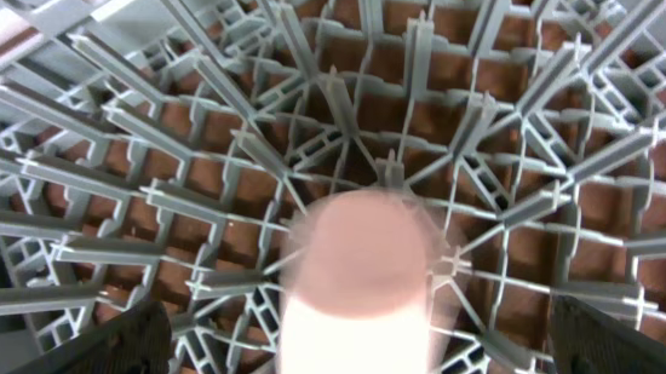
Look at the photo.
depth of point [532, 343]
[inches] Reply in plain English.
From the viewpoint of this photo, point [532, 343] is 9.1 inches away.
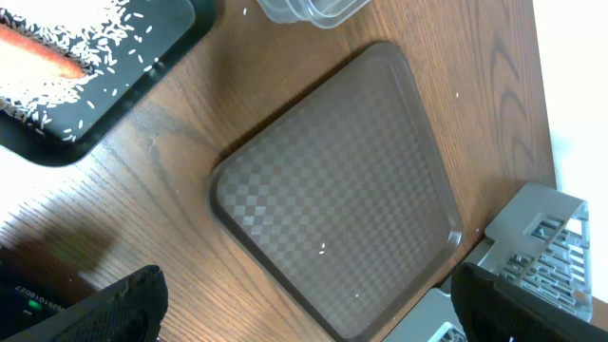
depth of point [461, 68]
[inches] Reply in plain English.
From the viewpoint of this photo, point [461, 68] is 18.0 inches away.
